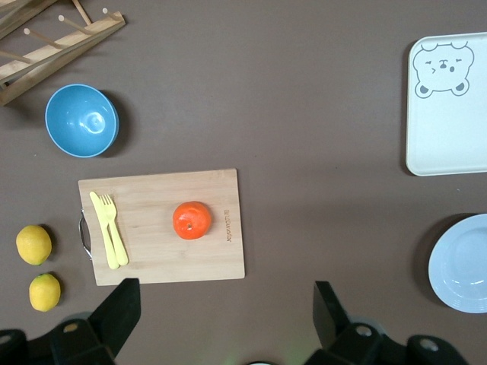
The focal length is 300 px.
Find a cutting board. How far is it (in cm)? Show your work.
Location: (161, 258)
Edges: (90, 233), (240, 223)
Size in pixels = √((240 − 90)² + (233 − 223)²) = 150 px
Real size ≈ 32.3 cm
Distance = focal length × real size / size in pixels = 300 × 32.3 / 150 = 64.6 cm
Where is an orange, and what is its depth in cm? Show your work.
Location: (192, 217)
Edges: (173, 220), (211, 220)
Size in pixels = 211 − 173 = 38 px
Real size ≈ 7.2 cm
Distance = focal length × real size / size in pixels = 300 × 7.2 / 38 = 56.8 cm
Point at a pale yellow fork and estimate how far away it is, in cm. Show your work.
Location: (110, 209)
Edges: (105, 194), (125, 265)
Size in pixels = √((125 − 105)² + (265 − 194)²) = 74 px
Real size ≈ 15.7 cm
Distance = focal length × real size / size in pixels = 300 × 15.7 / 74 = 63.6 cm
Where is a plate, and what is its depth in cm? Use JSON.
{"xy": [457, 269], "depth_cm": 63.6}
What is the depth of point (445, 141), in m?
0.591
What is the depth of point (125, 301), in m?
0.131
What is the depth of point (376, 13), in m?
0.555
